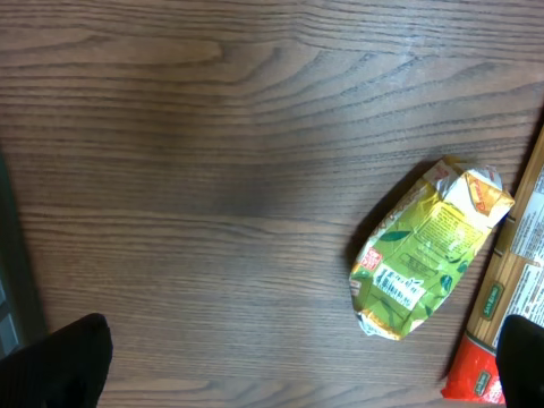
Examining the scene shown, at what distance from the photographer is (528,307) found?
0.260 m

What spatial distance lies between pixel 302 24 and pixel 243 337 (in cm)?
25.5

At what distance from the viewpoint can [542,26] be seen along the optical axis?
0.762 ft

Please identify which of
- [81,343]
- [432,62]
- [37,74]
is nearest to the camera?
[81,343]

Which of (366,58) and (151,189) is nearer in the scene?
(366,58)

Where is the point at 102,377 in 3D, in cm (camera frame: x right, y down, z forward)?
(-4.1, 4.2, 9.1)

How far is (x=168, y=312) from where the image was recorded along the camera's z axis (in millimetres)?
322

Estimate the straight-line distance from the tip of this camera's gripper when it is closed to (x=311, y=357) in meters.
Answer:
0.259

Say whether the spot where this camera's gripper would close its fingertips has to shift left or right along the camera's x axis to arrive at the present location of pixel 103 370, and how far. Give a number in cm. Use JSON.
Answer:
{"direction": "left", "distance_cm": 4.7}

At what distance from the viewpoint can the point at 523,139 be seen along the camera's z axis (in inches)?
10.09

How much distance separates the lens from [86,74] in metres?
0.263

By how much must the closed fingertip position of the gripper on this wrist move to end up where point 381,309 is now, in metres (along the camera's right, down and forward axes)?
(0.072, 0.042, 0.162)

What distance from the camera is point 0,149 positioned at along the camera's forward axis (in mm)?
284

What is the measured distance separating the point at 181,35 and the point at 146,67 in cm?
3.3

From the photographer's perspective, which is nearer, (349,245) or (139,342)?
(349,245)

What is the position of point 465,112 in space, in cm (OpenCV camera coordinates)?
(13.9, -6.6, 25.3)

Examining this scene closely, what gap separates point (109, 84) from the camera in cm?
26.4

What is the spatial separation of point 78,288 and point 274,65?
9.55 inches

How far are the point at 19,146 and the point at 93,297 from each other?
5.19 inches

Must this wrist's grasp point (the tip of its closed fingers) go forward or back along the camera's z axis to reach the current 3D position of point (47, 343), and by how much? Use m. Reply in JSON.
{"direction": "back", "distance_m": 0.017}

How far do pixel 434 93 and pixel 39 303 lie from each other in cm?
35.8

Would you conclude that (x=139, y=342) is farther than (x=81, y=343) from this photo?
Yes

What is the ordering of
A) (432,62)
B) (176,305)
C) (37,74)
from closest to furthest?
(432,62), (37,74), (176,305)

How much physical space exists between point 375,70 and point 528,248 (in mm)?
169

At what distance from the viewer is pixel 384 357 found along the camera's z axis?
32.5cm

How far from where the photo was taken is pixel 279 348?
0.328 m

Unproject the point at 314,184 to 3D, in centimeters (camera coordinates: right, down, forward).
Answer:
(3.3, -1.5, 27.7)
